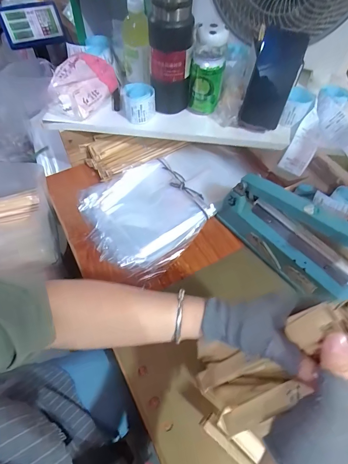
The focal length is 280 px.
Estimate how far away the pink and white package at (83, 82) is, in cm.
59.6
